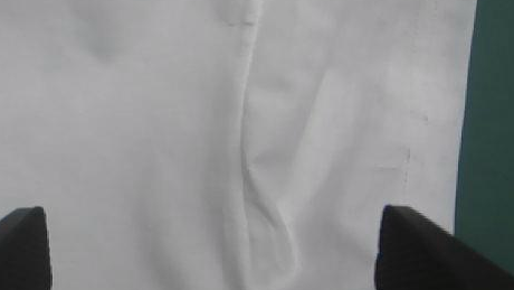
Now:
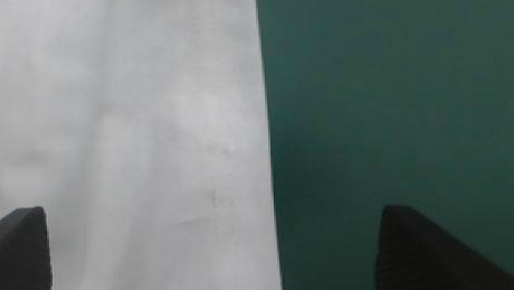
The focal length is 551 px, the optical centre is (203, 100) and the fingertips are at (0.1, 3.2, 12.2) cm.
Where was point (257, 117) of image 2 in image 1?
[456, 96]
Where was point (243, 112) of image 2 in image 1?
[444, 89]
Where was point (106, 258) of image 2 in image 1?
[310, 181]
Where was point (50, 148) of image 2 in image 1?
[293, 78]
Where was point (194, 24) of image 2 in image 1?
[418, 7]
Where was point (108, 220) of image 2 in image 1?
[316, 152]
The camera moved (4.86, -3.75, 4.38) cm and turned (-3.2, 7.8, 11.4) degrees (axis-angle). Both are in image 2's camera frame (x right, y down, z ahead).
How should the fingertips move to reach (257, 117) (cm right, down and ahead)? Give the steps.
In image 1: (456, 96)
Lens distortion: small
With the camera's turn undone = (456, 96) rotated by (3.2, -7.8, -11.4) degrees = (363, 26)
Parallax in x = 363 - 257 = 106 px
Pixels from centre = 363 - 203 = 160 px
Depth = (focal length * move right - pixels from centre * move ahead) / parallax = (551 * 4.86 - 160 * 4.38) / 106 = (2677.86 - 700.8) / 106 = 1977.06 / 106 = 18.7 cm
Right of the camera = (x - centre x) * depth / focal length = (257 - 203) * 18.7 / 551 = 1.8 cm
Down from the camera = (y - centre y) * depth / focal length = (117 - 100) * 18.7 / 551 = 0.6 cm
From the fingertips = (right, down, depth) - fingertips = (1.8, 0.6, 18.7) - (0.1, 3.2, 12.2) = (1.7, -2.6, 6.5) cm
Would closing now pinch that exact spot? no
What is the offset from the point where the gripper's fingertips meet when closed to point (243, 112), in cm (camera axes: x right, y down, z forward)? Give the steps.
In image 1: (444, 89)
Lens distortion: small
With the camera's turn undone = (444, 89) rotated by (3.2, -7.8, -11.4) degrees = (351, 21)
Parallax in x = 351 - 243 = 108 px
Pixels from centre = 351 - 203 = 148 px
Depth = (focal length * move right - pixels from centre * move ahead) / parallax = (551 * 4.86 - 148 * 4.38) / 108 = (2677.86 - 648.24) / 108 = 2029.62 / 108 = 18.8 cm
Right of the camera = (x - centre x) * depth / focal length = (243 - 203) * 18.8 / 551 = 1.4 cm
Down from the camera = (y - centre y) * depth / focal length = (112 - 100) * 18.8 / 551 = 0.4 cm
From the fingertips = (right, down, depth) - fingertips = (1.4, 0.4, 18.8) - (0.1, 3.2, 12.2) = (1.3, -2.8, 6.6) cm
Would closing now pinch that exact spot? no
